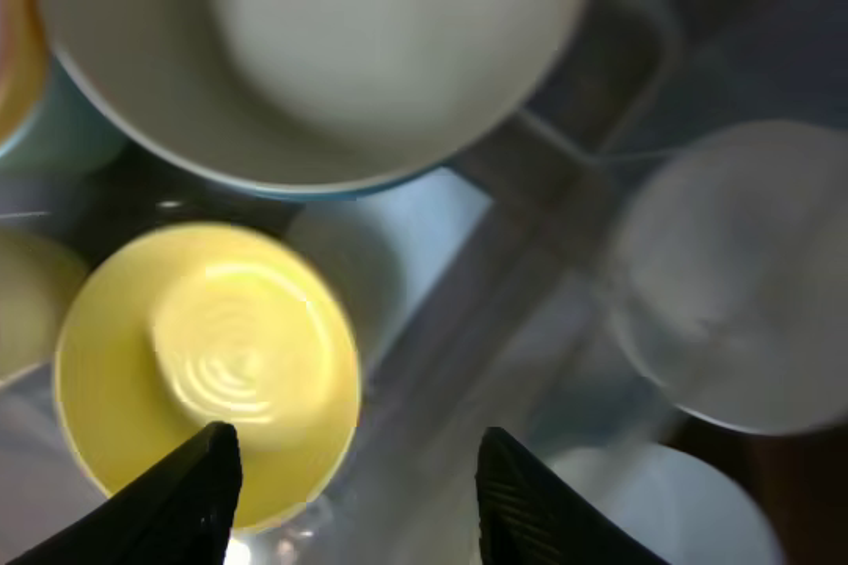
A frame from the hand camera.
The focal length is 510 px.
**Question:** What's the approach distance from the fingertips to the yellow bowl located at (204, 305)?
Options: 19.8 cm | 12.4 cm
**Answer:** 12.4 cm

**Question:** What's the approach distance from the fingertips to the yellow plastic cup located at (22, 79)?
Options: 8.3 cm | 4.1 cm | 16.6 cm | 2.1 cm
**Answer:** 8.3 cm

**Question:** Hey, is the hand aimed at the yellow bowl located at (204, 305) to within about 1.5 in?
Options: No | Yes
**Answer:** No

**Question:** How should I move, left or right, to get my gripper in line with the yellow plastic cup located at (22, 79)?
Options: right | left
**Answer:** left

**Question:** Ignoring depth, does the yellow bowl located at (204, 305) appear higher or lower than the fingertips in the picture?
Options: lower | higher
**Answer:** higher

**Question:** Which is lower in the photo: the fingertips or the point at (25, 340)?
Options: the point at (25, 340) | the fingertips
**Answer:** the fingertips

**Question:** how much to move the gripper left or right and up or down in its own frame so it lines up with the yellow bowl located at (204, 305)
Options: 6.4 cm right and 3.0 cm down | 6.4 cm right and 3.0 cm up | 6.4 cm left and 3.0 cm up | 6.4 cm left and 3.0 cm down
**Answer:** 6.4 cm left and 3.0 cm down

